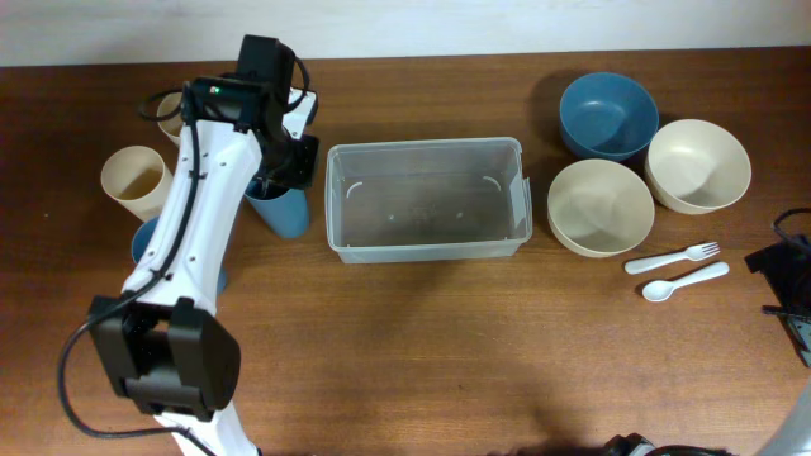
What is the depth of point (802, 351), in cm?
63.9
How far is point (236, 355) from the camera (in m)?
0.523
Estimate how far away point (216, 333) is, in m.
0.467
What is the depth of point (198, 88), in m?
0.544
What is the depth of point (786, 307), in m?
0.638
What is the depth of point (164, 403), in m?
0.492
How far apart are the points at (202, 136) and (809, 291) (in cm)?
61.7
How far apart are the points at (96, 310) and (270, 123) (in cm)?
23.0
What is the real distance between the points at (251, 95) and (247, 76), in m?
0.079
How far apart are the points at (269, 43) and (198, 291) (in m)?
0.291
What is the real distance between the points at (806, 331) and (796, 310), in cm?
2.8
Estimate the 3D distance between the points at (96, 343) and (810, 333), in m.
0.705
